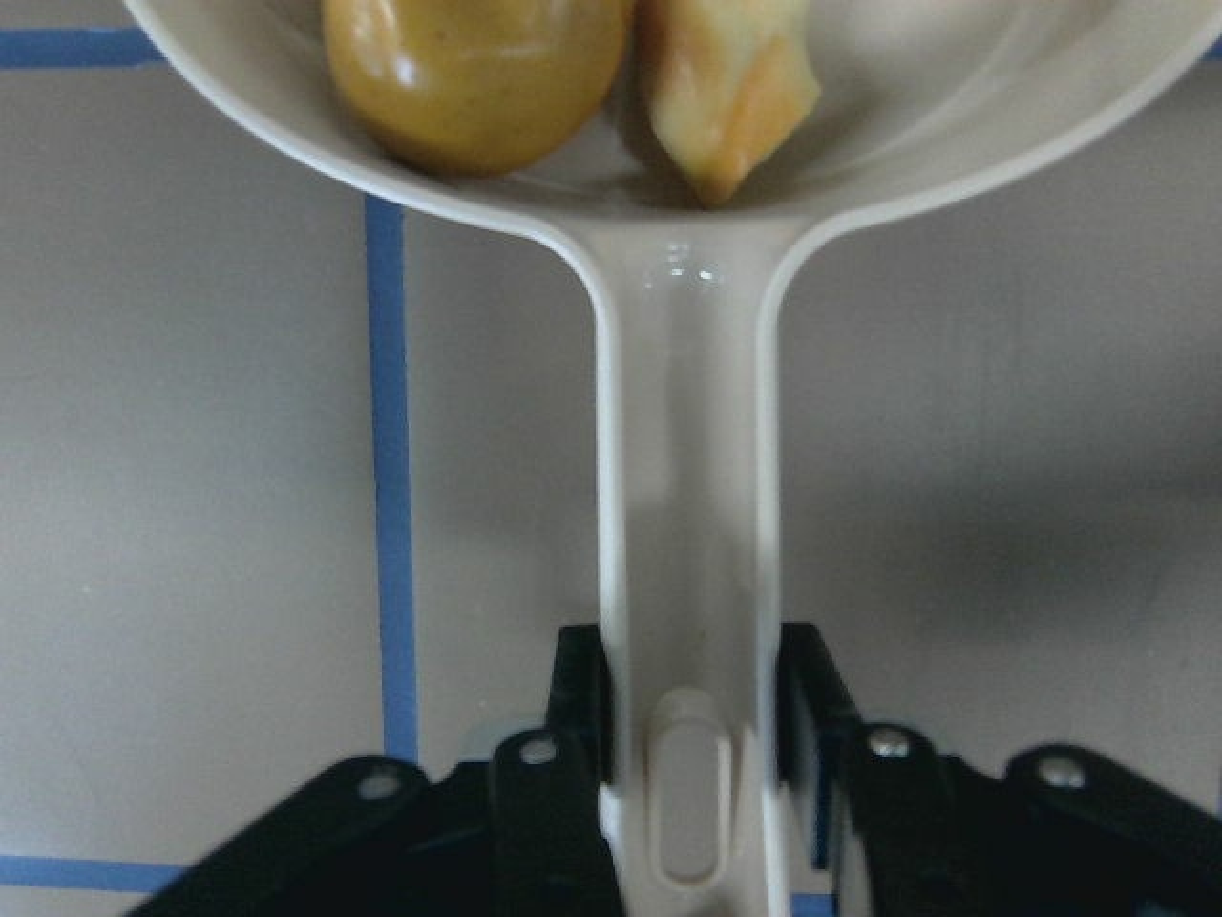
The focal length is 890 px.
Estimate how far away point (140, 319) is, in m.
0.242
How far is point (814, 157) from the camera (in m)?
0.200
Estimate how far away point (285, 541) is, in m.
0.249
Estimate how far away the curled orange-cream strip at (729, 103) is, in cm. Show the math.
Physical size: about 3.6 cm
Edge pixels: (646, 103), (816, 103)
Apparent size = 816 - 646 = 170 px
Depth = focal length * physical size / apparent size = 890 * 3.6 / 170 = 18.8 cm
